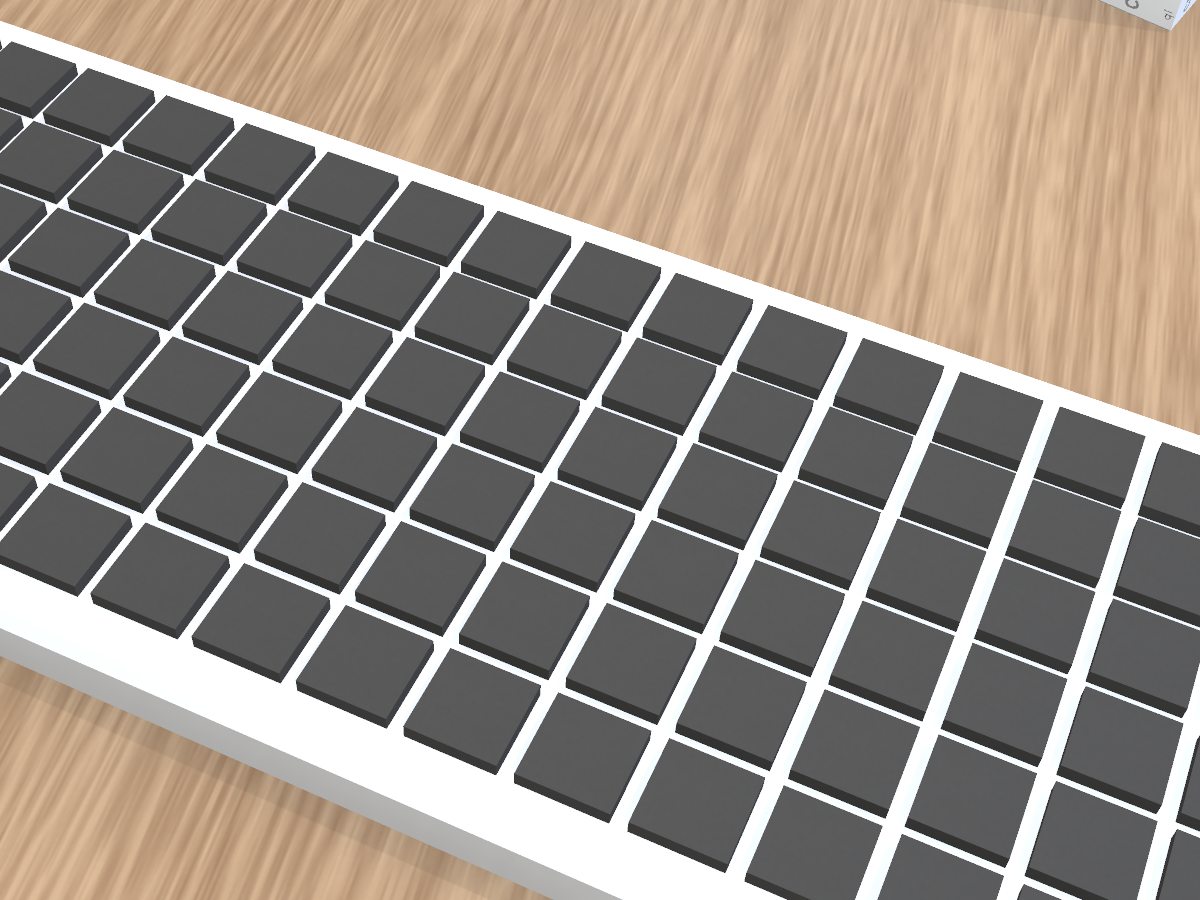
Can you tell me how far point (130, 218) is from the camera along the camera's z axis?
0.34 metres

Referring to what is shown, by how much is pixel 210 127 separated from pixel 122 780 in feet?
0.46

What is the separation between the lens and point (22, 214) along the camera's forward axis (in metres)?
0.34

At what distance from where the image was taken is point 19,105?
362 millimetres

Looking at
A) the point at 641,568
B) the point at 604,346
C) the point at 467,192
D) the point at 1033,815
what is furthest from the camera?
the point at 467,192

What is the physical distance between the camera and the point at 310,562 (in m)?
0.29

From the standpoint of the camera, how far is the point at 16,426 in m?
0.31

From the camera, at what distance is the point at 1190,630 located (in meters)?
0.29

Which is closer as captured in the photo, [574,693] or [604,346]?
[574,693]

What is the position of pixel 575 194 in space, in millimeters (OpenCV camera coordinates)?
(-5, -54, 378)

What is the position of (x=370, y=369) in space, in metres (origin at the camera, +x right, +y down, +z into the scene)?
(-0.042, -0.015, 0.323)

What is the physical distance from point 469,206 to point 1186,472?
0.14m

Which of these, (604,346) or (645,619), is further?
(604,346)

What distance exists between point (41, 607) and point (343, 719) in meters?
0.05

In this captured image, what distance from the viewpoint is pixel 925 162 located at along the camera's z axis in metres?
0.39

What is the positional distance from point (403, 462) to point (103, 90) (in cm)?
11.8

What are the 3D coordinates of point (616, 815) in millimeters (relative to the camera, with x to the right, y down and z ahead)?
(3, 56, 270)

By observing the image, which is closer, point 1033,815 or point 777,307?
point 1033,815

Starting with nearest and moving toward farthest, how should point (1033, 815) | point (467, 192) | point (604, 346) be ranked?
1. point (1033, 815)
2. point (604, 346)
3. point (467, 192)

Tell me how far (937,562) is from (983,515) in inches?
0.55

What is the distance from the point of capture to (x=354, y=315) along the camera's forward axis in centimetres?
33.3

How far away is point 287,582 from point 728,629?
7.2cm

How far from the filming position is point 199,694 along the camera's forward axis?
10.99 inches
